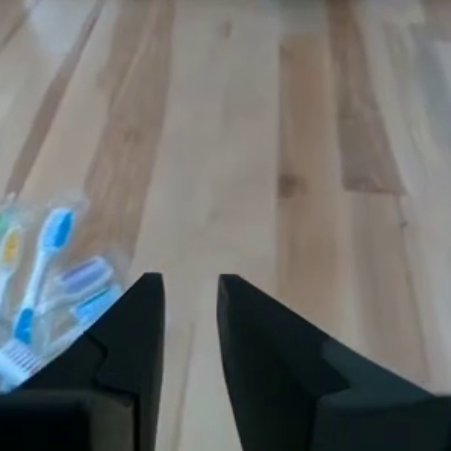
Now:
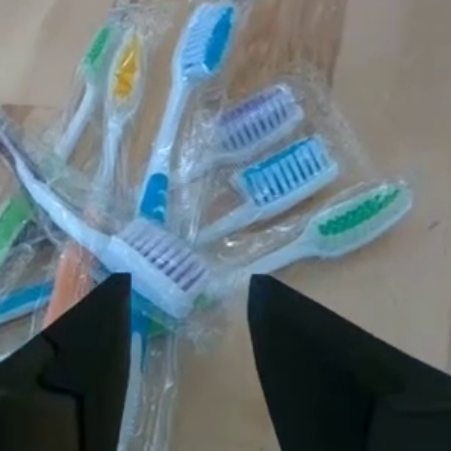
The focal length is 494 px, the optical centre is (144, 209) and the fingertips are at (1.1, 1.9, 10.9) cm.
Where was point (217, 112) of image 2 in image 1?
[62, 272]
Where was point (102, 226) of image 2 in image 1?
out of view
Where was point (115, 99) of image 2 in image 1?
[3, 263]
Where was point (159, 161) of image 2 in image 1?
[28, 301]
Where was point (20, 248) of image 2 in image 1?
out of view
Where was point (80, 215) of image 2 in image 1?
out of view
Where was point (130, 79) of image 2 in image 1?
[12, 252]
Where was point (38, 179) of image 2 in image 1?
out of view
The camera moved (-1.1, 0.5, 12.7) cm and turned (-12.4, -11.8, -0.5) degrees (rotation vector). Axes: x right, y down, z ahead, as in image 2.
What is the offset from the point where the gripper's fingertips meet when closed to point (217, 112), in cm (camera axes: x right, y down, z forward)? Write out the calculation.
Same point in image 1: (62, 272)
Lens distortion: small
With the camera's turn undone = (62, 272) rotated by (12.4, 11.8, 0.5) degrees = (165, 164)
Disparity in x = 165 - 217 = -52 px
Pixels from centre = 165 - 144 = 21 px
Depth = (focal length · move right - pixels from centre · move ahead) / disparity = (494 · (-1.1) - 21 · 12.7) / (-52) = (-543.4 - 266.7) / (-52) = -810.1 / (-52) = 15.6 cm
Right of the camera = (x - centre x) · depth / focal length = (217 - 144) · 15.6 / 494 = 2.3 cm
Down from the camera = (y - centre y) · depth / focal length = (112 - 209) · 15.6 / 494 = -3.1 cm
From the fingertips = (right, down, depth) - fingertips = (2.3, -3.1, 15.6) - (1.1, 1.9, 10.9) = (1.2, -5.0, 4.7) cm
Would the fingertips close on that exact spot? no
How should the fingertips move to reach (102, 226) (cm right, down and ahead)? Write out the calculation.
Same point in image 1: out of view, so can't triangulate
Depth by eye ≈ 14.6 cm
Right of the camera = (x - centre x) · depth / focal length = (102 - 144) · 14.6 / 494 = -1.2 cm
Down from the camera = (y - centre y) · depth / focal length = (226 - 209) · 14.6 / 494 = 0.5 cm
From the fingertips = (right, down, depth) - fingertips = (-1.2, 0.5, 14.6) - (1.1, 1.9, 10.9) = (-2.3, -1.4, 3.7) cm
Would the fingertips close on that exact spot? no
